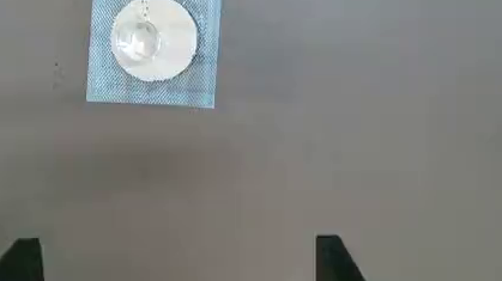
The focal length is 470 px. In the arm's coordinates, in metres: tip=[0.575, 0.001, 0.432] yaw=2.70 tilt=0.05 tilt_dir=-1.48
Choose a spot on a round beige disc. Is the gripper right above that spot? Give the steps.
Round beige disc: at (155, 30)
Where the gripper would land: (208, 109)
Error right in the image ≈ -0.051 m
Error up in the image ≈ 0.078 m
Image right, in the arm's axes = (cos(yaw), sin(yaw)) = (cos(2.70), sin(2.70)) = (-0.904, 0.427)
Image up, in the arm's axes = (-sin(yaw), cos(yaw)) = (-0.427, -0.904)
Move = error right × image right + error up × image up = -0.051 × (-0.904, 0.427) + 0.078 × (-0.427, -0.904) = (0.013, -0.092) m
Goal = tip + move = (0.575, 0.001) + (0.013, -0.092) = (0.588, -0.091) m
Length of the move = √(0.013² + (-0.092)²) = 0.093 m
Lined up (within 0.02 m)? 0.093 ≥ 0.02, so no
